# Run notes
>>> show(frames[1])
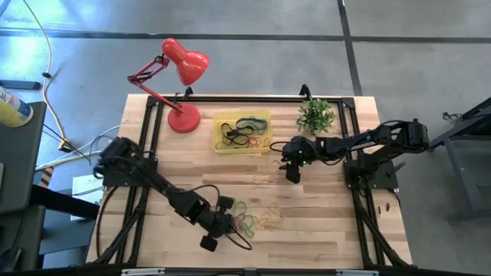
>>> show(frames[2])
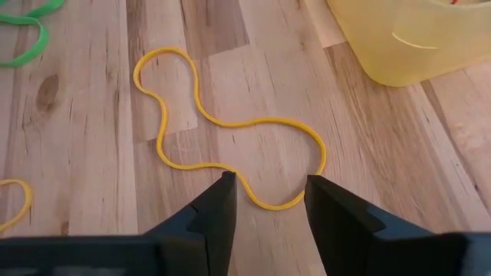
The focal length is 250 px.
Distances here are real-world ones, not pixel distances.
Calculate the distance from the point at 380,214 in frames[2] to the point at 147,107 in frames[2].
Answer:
about 148 millimetres
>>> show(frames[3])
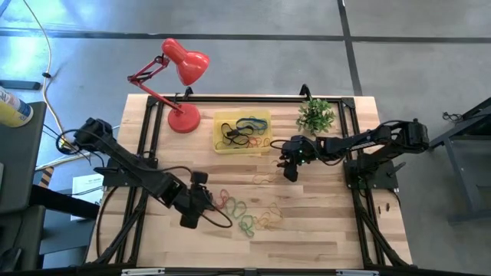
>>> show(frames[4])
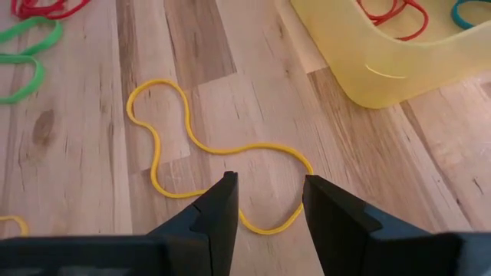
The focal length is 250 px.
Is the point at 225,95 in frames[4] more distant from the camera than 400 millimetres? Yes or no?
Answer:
no
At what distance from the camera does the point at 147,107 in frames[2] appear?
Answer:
about 164 millimetres
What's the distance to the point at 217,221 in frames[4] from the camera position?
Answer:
about 65 millimetres
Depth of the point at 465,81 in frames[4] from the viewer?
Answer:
about 148 millimetres
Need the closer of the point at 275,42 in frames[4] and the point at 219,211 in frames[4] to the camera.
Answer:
the point at 219,211 in frames[4]
